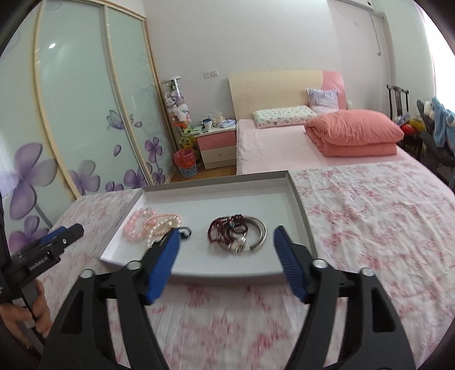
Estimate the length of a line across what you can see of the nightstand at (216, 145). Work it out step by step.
Actual span ≈ 47.5 cm
Opposite edges: (214, 128), (220, 167)
Span in pixels = √((220 - 214)² + (167 - 128)²) = 39 px
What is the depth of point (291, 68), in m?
1.719
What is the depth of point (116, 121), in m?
1.223
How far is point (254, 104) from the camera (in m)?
1.946
